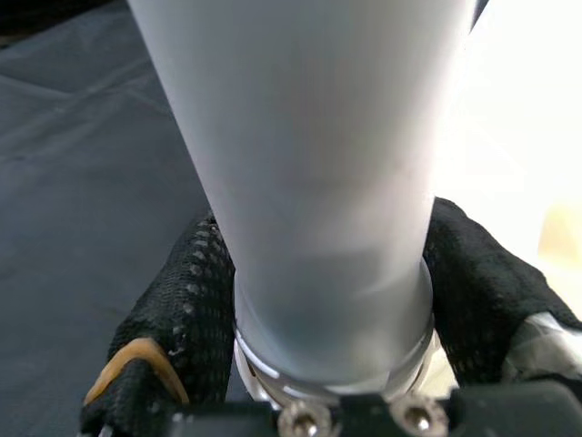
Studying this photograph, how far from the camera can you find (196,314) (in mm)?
61

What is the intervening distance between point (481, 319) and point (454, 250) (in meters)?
0.013

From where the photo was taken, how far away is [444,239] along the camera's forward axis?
7.0cm

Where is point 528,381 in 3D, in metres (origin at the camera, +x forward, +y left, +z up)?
(0.055, -0.035, -0.025)

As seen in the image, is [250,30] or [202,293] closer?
[250,30]

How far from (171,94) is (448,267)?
0.056 meters

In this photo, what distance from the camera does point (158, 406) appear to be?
55 millimetres

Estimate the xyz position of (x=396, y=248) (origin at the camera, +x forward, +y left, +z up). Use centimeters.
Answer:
(5.7, -1.6, -0.5)

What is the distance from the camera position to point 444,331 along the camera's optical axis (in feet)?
0.231

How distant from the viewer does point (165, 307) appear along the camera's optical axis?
0.060 metres

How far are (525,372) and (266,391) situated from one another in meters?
0.046

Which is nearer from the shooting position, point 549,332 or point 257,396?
point 549,332

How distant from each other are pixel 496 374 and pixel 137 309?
0.195 feet

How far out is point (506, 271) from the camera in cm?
6.0

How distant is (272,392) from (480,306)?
4.3cm

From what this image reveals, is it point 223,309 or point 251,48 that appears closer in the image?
point 251,48

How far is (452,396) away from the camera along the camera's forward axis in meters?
0.055

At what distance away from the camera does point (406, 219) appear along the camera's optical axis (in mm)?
56

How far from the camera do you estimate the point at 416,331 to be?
0.231 ft

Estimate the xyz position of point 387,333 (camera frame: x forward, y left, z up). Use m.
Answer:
(0.067, -0.017, -0.022)
